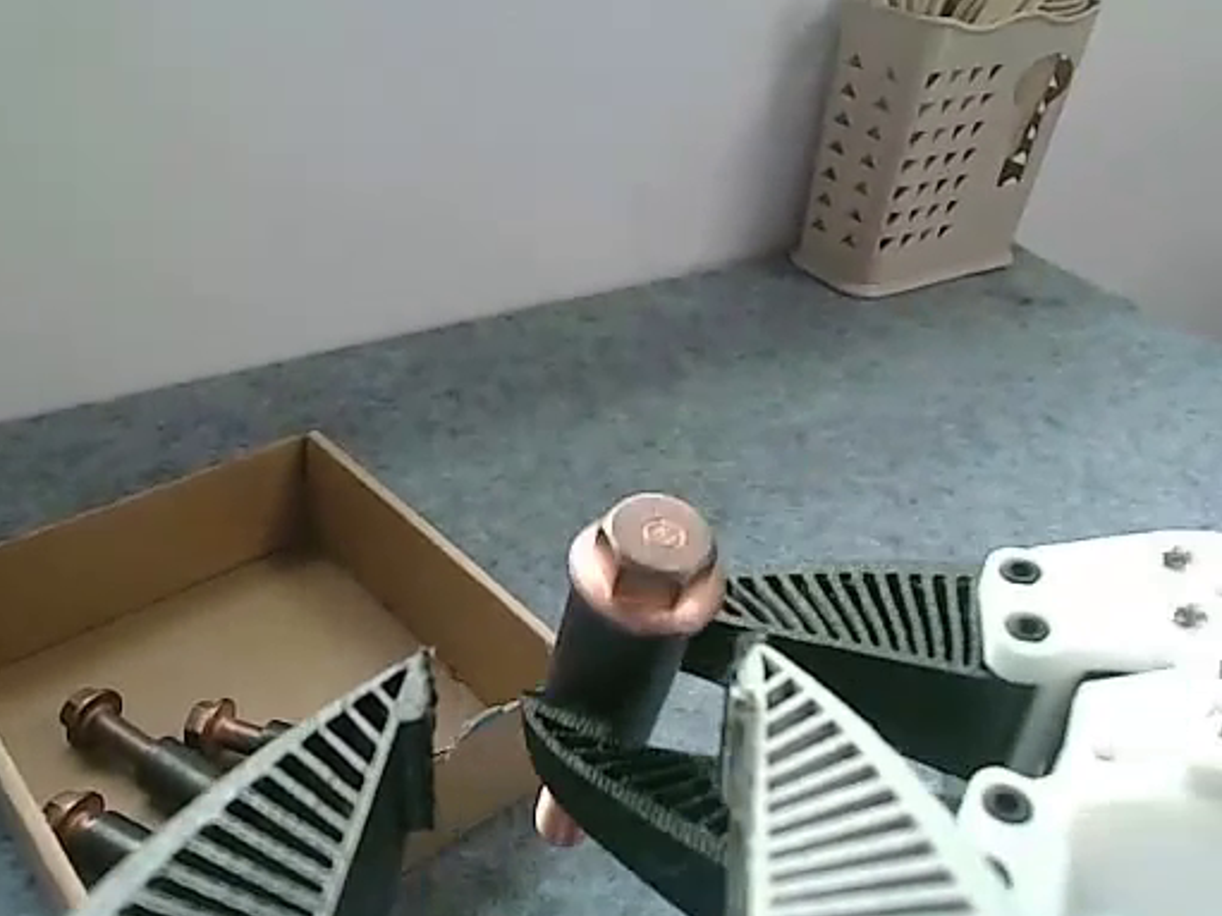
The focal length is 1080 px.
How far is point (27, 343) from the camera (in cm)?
47.3
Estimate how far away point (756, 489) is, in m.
0.484
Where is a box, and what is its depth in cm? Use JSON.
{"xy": [266, 579], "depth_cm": 41.2}
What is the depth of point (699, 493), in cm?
48.0
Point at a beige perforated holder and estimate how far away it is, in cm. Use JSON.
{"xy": [941, 118], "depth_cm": 56.4}
